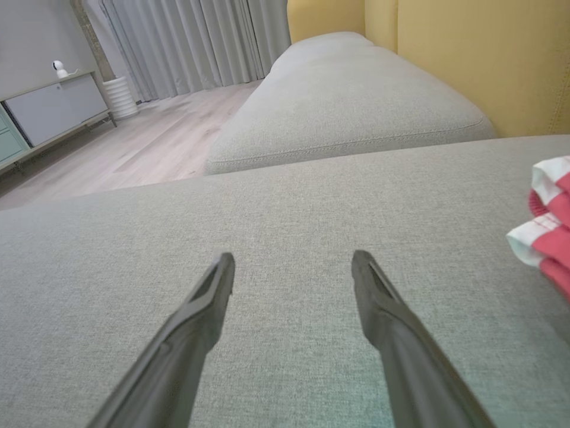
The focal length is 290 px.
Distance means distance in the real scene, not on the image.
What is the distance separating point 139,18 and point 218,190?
3897mm

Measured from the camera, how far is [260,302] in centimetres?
18.2

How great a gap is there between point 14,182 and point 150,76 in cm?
211.1

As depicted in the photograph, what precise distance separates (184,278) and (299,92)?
0.632 metres

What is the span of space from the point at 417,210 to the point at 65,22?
3665 mm

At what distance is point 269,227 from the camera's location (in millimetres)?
247

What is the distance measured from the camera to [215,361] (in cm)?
15.6

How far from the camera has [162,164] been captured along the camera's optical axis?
1.666m

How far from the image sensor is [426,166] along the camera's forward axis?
0.303m

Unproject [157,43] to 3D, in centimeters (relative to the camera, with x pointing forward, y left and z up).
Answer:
(339.2, 141.6, 189.0)

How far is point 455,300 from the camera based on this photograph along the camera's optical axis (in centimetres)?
15.9

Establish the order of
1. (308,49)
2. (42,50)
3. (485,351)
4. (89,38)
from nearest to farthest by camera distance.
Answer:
(485,351), (308,49), (42,50), (89,38)

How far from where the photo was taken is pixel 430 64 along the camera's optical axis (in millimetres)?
911

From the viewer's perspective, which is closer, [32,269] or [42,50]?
[32,269]

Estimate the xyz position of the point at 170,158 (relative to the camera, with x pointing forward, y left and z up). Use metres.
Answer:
(1.730, 0.659, 0.318)

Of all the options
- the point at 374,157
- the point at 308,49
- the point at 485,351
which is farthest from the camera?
the point at 308,49

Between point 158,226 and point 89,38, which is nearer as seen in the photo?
point 158,226

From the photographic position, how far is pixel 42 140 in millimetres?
2087

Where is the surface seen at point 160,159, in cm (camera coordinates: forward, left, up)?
(174.7, 72.9, 31.8)

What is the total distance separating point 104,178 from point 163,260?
5.616ft

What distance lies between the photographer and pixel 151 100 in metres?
3.695

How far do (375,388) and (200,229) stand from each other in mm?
191

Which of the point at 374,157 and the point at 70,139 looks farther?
the point at 70,139
